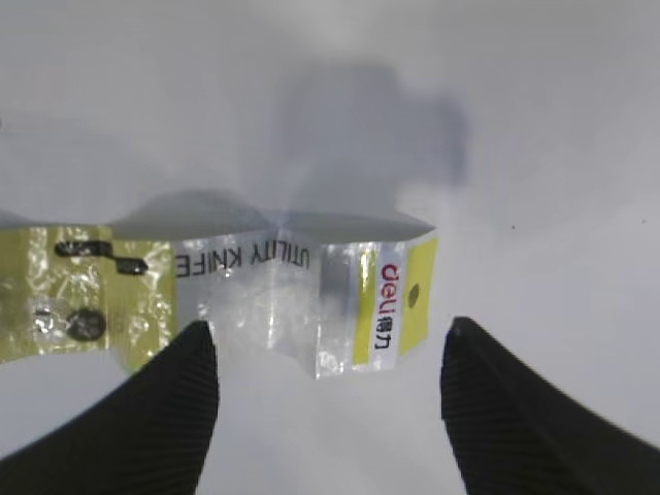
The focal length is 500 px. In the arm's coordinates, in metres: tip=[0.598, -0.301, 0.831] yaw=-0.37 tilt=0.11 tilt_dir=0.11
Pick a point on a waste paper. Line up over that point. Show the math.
Waste paper: at (248, 295)
Where the gripper would land: (318, 295)
Error right in the picture ≈ -0.019 m
Error up in the picture ≈ -0.005 m
Picture right, in the arm's axes = (cos(yaw), sin(yaw)) = (cos(-0.37), sin(-0.37)) = (0.932, -0.362)
Picture up, in the arm's axes = (-sin(yaw), cos(yaw)) = (0.362, 0.932)
Move = error right · picture right + error up · picture up = -0.019 · (0.932, -0.362) + (-0.005) · (0.362, 0.932) = (-0.020, 0.002) m
New position = tip + move = (0.598, -0.301) + (-0.020, 0.002) = (0.578, -0.299) m
Distance to move = √((-0.020)² + 0.002²) = 0.02010 m
Lined up before the move (within 0.02 m)? 0.02010 ≥ 0.02, so no
